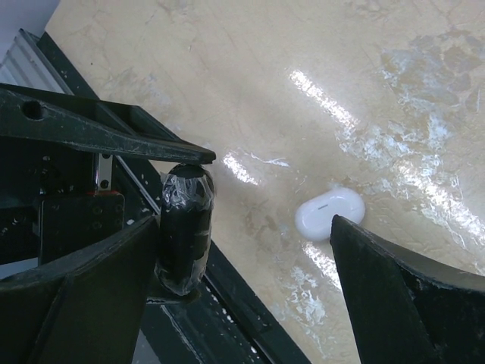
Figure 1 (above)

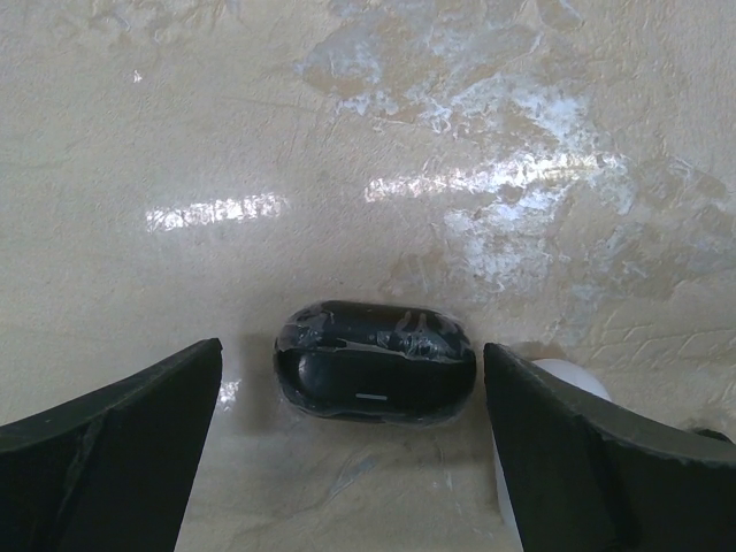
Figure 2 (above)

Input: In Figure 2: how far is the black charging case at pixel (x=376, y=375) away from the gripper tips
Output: 1.4 cm
